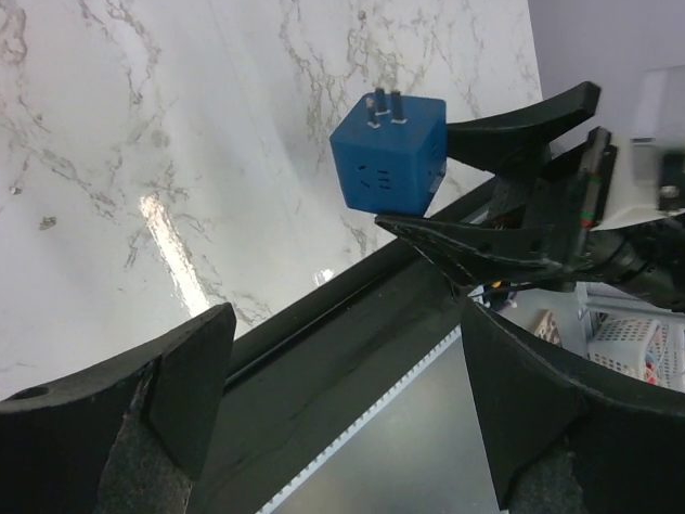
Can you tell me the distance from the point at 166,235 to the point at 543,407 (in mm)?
294

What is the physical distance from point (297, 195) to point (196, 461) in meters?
0.295

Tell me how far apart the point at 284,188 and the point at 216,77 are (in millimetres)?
103

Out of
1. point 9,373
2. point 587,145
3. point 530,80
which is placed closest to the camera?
point 587,145

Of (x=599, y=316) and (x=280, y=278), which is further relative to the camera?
(x=599, y=316)

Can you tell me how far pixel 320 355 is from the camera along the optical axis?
0.411 m

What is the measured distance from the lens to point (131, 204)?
0.987 feet

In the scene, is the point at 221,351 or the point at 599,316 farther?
the point at 599,316

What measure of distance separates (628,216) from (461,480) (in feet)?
1.610

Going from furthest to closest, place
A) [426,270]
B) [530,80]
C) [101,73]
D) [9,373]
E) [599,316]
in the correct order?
[599,316] → [530,80] → [426,270] → [101,73] → [9,373]

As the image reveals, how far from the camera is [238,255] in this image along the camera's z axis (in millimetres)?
355

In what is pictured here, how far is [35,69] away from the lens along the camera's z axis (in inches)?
10.31

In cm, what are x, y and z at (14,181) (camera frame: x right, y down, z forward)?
(-19.9, -4.6, 25.9)

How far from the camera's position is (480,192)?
1.890 ft

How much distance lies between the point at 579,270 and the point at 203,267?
0.887 feet

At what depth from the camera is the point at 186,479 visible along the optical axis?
0.107 metres

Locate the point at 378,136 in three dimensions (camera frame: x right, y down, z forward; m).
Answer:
(0.022, -0.074, 0.260)

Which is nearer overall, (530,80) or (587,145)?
(587,145)

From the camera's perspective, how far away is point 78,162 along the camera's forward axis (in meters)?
0.279

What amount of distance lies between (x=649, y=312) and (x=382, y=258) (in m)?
0.580

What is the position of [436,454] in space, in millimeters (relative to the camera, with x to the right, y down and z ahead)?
(120, 254, 539)

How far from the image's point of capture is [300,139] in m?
0.386

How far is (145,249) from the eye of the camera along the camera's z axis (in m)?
0.309
